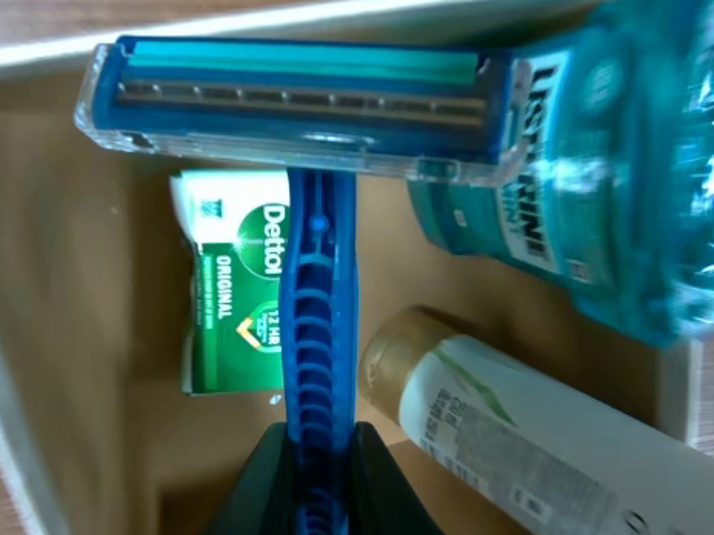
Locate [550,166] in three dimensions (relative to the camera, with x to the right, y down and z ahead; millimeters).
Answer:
(47, -25, 125)

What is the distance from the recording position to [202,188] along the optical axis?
17.0 centimetres

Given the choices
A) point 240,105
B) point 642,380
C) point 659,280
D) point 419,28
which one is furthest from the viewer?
point 642,380

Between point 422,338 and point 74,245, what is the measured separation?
141mm

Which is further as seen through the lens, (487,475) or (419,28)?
(487,475)

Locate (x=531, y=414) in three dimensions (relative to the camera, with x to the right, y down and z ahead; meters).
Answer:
(0.057, 0.048, 0.167)

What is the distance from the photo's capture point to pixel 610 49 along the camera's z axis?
108mm

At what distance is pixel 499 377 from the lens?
18.1 cm

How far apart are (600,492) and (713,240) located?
0.088m

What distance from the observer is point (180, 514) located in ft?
0.741

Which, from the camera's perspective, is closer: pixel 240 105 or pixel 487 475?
pixel 240 105

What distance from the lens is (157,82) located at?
6.5 centimetres

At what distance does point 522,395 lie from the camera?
173 millimetres

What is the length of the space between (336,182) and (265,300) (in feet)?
0.389

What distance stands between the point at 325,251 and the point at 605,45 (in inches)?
3.20

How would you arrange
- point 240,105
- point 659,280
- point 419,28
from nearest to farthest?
point 240,105
point 659,280
point 419,28

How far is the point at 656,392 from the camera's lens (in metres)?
0.164

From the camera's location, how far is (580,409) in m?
0.164

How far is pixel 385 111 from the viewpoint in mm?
61

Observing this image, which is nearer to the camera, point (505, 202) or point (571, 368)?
point (505, 202)

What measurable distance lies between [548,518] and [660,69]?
13.2cm

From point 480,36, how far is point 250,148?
105mm

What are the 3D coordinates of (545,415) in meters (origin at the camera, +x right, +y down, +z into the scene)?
(0.061, 0.048, 0.165)
